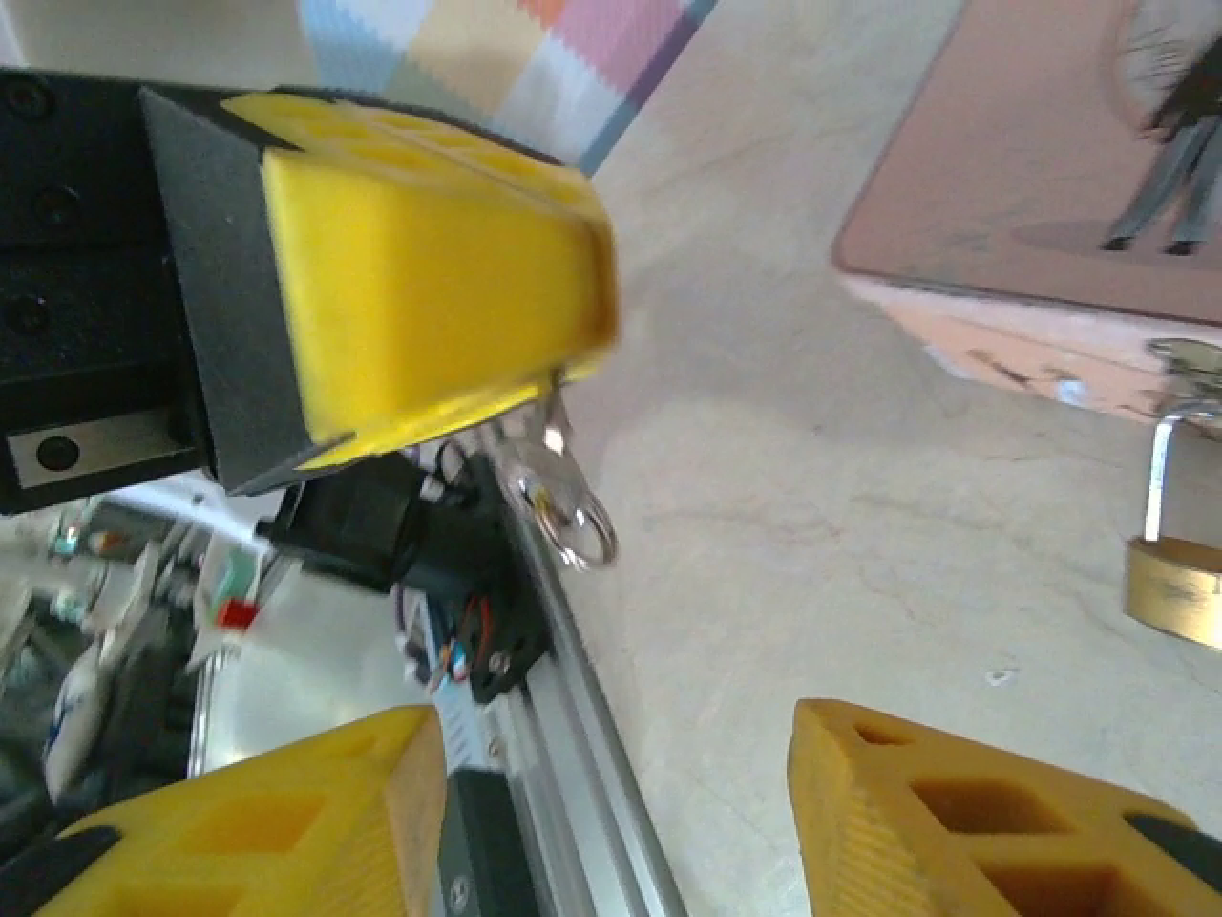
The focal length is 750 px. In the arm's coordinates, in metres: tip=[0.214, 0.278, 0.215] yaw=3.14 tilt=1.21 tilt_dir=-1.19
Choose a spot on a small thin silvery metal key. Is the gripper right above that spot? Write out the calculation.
Small thin silvery metal key: pixel (558, 493)
Spot straight below the gripper: (1121, 861)
Error right in the picture ≈ 0.001 m
Error up in the picture ≈ 0.032 m
Picture right, in the arm's axes = (cos(yaw), sin(yaw)) = (cos(3.14), sin(3.14)) = (-1.000, 0.002)
Picture up, in the arm's axes = (-sin(yaw), cos(yaw)) = (-0.002, -1.000)
Move = error right · picture right + error up · picture up = 0.001 · (-1.000, 0.002) + 0.032 · (-0.002, -1.000) = (-0.001, -0.032) m
Goal = tip + move = (0.214, 0.278) + (-0.001, -0.032) = (0.213, 0.246) m
Length of the move = √((-0.001)² + (-0.032)²) = 0.032 m
Lined up (within 0.02 m)? 0.032 ≥ 0.02, so no
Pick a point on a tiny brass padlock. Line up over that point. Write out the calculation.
Tiny brass padlock: pixel (1171, 574)
Spot straight below the gripper: (1121, 861)
Error right in the picture ≈ 0.044 m
Error up in the picture ≈ 0.067 m
Picture right, in the arm's axes = (cos(yaw), sin(yaw)) = (cos(3.14), sin(3.14)) = (-1.000, 0.002)
Picture up, in the arm's axes = (-sin(yaw), cos(yaw)) = (-0.002, -1.000)
Move = error right · picture right + error up · picture up = 0.044 · (-1.000, 0.002) + 0.067 · (-0.002, -1.000) = (-0.044, -0.067) m
Goal = tip + move = (0.214, 0.278) + (-0.044, -0.067) = (0.170, 0.211) m
Length of the move = √((-0.044)² + (-0.067)²) = 0.080 m
Lined up before the move (within 0.02 m)? 0.080 ≥ 0.02, so no
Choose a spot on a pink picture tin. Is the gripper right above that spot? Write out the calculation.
Pink picture tin: pixel (1032, 172)
Spot straight below the gripper: (1121, 861)
Error right in the picture ≈ 0.061 m (measured parallel to the ground, though from here the point appears left of the landing spot)
Error up in the picture ≈ 0.169 m
Picture right, in the arm's axes = (cos(yaw), sin(yaw)) = (cos(3.14), sin(3.14)) = (-1.000, 0.002)
Picture up, in the arm's axes = (-sin(yaw), cos(yaw)) = (-0.002, -1.000)
Move = error right · picture right + error up · picture up = 0.061 · (-1.000, 0.002) + 0.169 · (-0.002, -1.000) = (-0.061, -0.169) m
Goal = tip + move = (0.214, 0.278) + (-0.061, -0.169) = (0.153, 0.109) m
Length of the move = √((-0.061)² + (-0.169)²) = 0.180 m
Lined up (within 0.02 m)? 0.180 ≥ 0.02, so no
